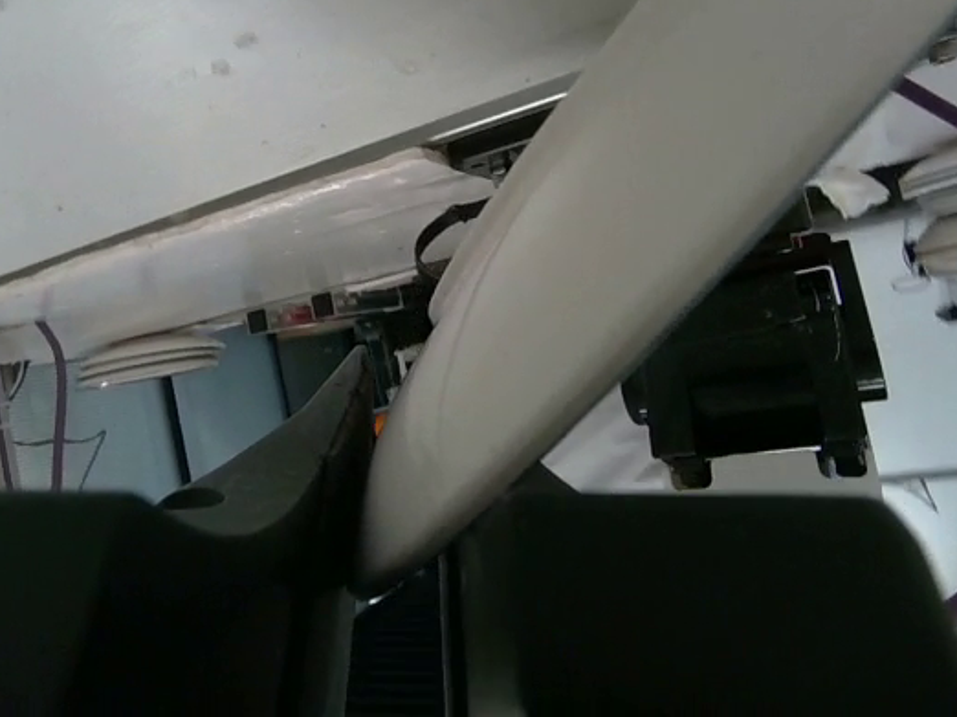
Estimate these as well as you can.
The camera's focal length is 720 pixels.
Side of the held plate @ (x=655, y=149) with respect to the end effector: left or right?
right

